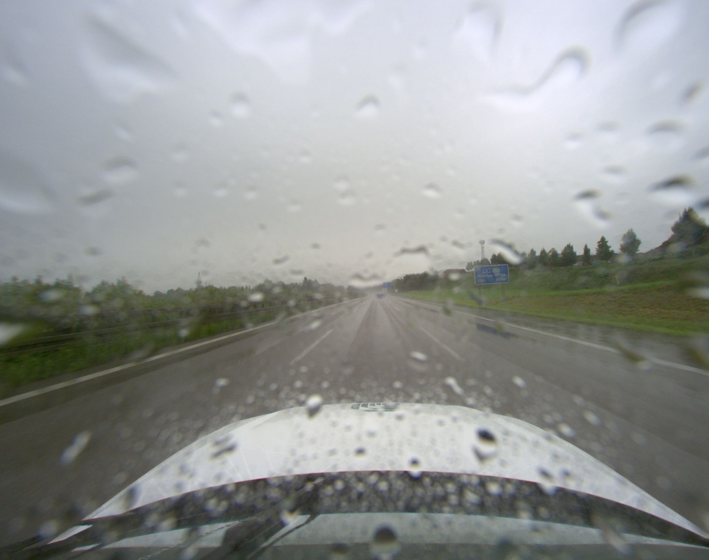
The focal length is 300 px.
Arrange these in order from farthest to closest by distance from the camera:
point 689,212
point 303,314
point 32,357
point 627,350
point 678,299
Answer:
point 689,212 > point 303,314 > point 678,299 > point 627,350 > point 32,357

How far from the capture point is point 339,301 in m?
50.2

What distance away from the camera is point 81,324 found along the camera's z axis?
7.09 meters

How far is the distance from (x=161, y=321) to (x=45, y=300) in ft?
10.6

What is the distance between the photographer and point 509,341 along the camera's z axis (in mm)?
29647

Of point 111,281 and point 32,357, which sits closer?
point 32,357

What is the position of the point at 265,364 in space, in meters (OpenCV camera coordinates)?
(-1.87, 1.78, 6.39)

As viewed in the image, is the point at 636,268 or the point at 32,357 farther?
the point at 636,268

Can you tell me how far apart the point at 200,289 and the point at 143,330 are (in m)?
4.75

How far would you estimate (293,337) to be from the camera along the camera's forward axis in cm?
1045

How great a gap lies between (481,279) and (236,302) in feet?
80.8

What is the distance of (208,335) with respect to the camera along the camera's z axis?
11.5 m

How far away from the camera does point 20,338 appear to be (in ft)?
19.9

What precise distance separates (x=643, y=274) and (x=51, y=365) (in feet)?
161

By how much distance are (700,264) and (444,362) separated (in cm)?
4232

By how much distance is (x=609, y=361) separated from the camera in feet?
18.7

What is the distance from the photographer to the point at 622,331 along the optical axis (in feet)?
33.8

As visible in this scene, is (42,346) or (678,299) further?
(678,299)

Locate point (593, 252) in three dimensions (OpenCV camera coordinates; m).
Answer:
(38.72, -4.39, 46.00)

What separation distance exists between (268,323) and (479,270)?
2327cm

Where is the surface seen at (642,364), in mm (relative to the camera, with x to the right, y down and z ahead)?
(5577, 1617, 5372)

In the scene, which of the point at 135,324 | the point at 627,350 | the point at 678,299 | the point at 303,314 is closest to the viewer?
the point at 627,350

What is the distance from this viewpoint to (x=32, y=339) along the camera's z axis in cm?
626
